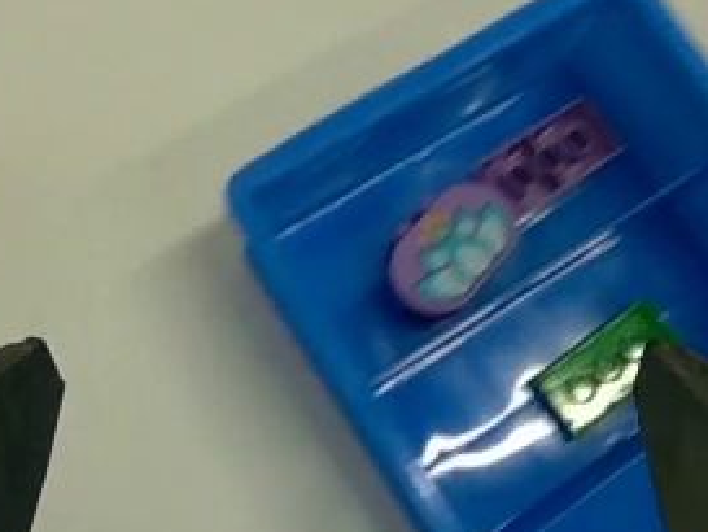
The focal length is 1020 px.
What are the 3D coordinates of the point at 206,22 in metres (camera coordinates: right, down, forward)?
(-0.070, -0.117, 0.486)

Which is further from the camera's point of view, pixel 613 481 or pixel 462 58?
pixel 613 481

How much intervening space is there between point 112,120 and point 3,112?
0.161 feet

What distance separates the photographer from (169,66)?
1.573 ft

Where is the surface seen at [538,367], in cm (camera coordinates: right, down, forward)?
(8.2, 4.5, 45.3)

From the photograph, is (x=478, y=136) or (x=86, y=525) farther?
(x=478, y=136)

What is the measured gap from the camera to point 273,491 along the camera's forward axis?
1.431 ft

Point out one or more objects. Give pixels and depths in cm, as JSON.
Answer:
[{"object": "purple flat brick", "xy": [553, 157], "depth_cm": 45.8}]

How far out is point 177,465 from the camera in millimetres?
436

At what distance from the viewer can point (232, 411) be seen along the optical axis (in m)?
0.443

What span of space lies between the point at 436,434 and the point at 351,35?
194 mm

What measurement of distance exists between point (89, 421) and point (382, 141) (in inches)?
6.77

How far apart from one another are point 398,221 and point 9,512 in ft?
1.117

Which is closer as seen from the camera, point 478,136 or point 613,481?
point 613,481

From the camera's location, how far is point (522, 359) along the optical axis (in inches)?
17.86

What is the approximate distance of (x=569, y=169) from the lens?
46.0 cm

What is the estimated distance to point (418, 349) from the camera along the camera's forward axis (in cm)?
45.1

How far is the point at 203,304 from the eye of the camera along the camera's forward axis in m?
0.453
